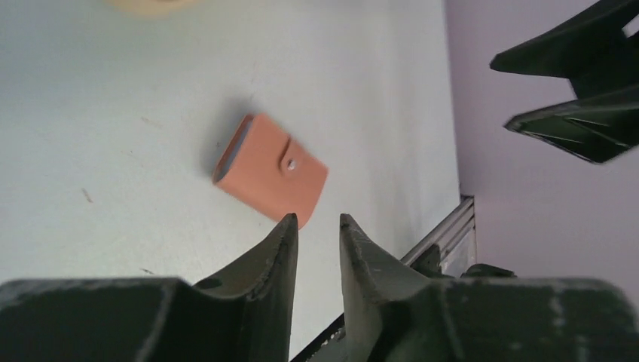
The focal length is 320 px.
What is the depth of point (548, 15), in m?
0.561
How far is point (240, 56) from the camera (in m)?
0.295
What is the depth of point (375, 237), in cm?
46.8
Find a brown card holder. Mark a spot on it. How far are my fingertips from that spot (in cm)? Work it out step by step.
Where the fingertips would meet: pixel (317, 220), depth ≈ 14.9 cm
Brown card holder: pixel (269, 173), depth ≈ 28.9 cm
Ahead = object depth − fingertip depth = 28.9 − 14.9 = 14.0 cm
Right of the fingertips ≈ -4.5 cm
Down from the fingertips ≈ -2.6 cm
Distance = √(ahead² + right² + down²) = √(14.0² + (-4.5)² + (-2.6)²) = 14.9 cm
